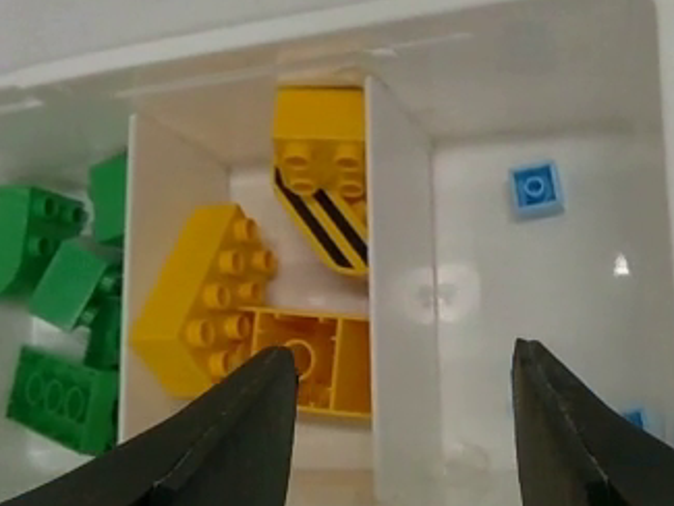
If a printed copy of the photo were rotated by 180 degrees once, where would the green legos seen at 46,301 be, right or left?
Right.
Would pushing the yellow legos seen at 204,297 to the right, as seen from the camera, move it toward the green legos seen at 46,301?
No.
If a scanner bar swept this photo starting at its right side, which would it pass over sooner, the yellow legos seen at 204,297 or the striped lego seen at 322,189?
The striped lego.
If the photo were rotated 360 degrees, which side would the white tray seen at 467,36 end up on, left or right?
Right.
